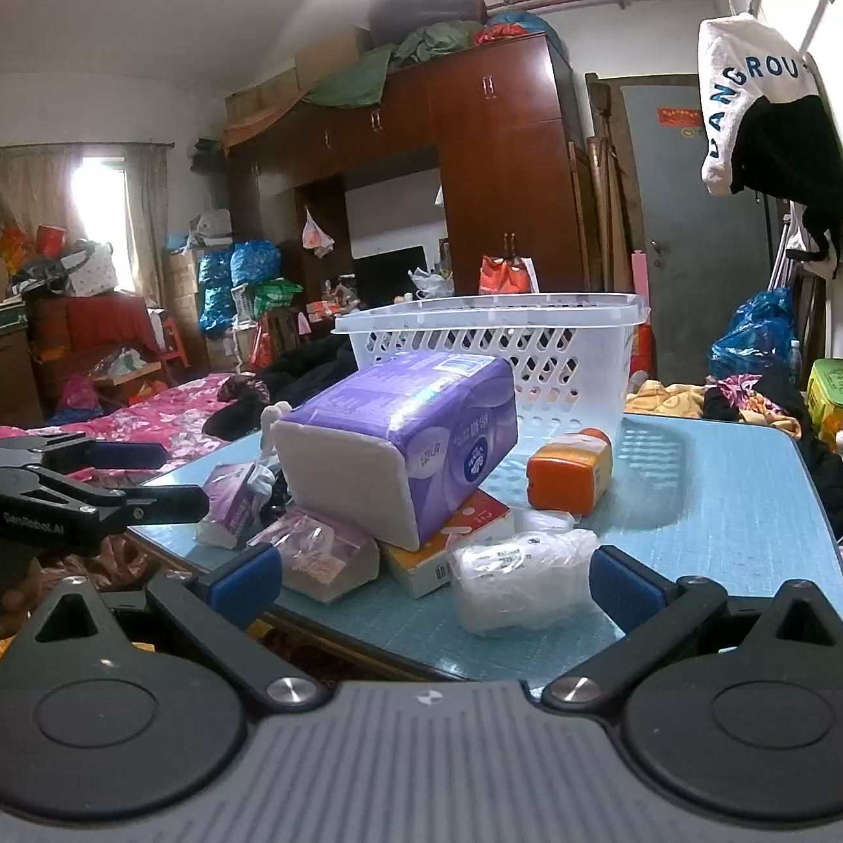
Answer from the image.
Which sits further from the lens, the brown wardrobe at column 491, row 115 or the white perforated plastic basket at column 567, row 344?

The brown wardrobe

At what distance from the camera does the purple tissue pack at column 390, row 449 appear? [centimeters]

21.8 cm

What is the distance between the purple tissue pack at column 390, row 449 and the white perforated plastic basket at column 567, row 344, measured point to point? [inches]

7.5 in

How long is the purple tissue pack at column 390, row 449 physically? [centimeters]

14.4 cm

